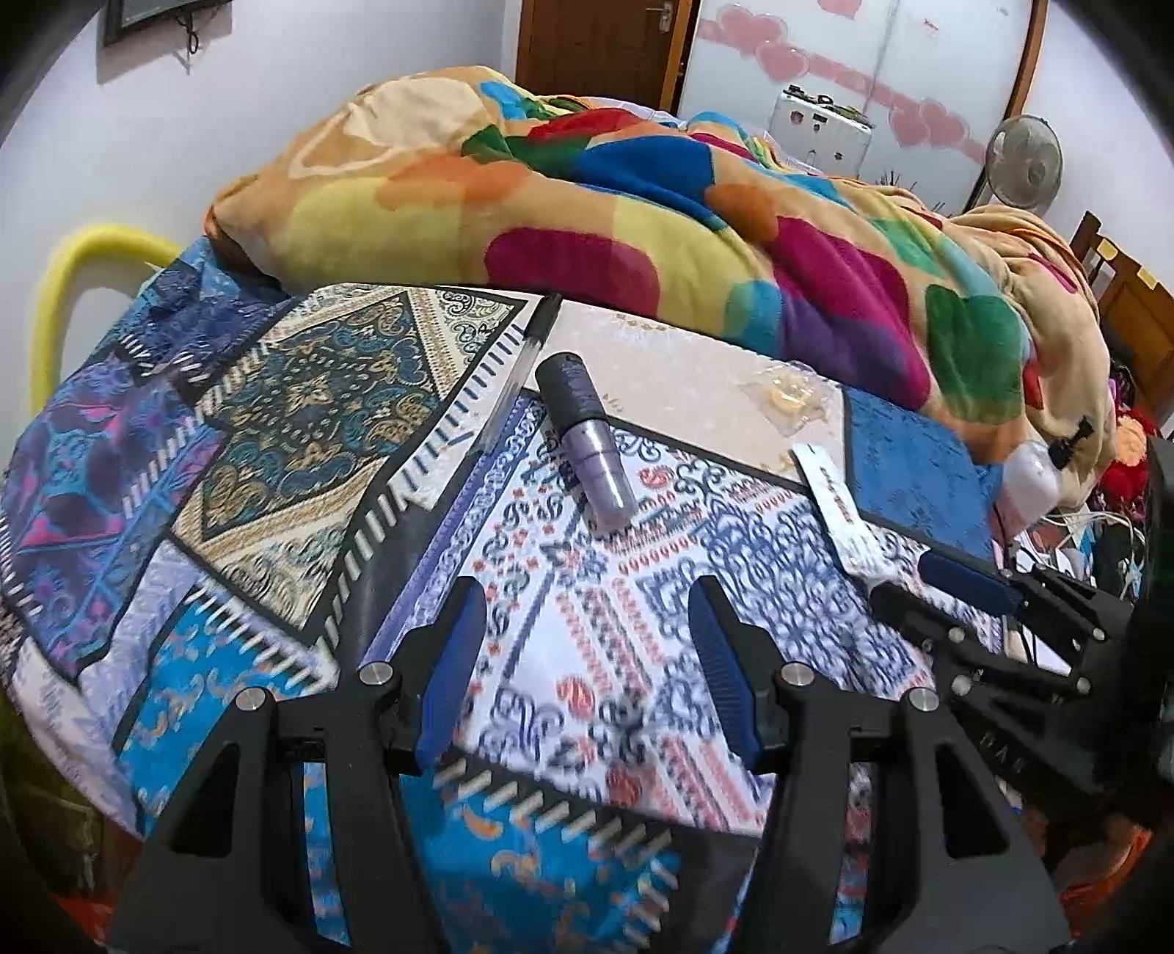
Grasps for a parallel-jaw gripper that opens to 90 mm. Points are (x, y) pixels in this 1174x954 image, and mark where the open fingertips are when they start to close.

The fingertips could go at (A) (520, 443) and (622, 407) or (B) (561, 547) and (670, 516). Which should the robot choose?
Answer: A

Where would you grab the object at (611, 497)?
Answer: [[537, 458], [626, 437]]

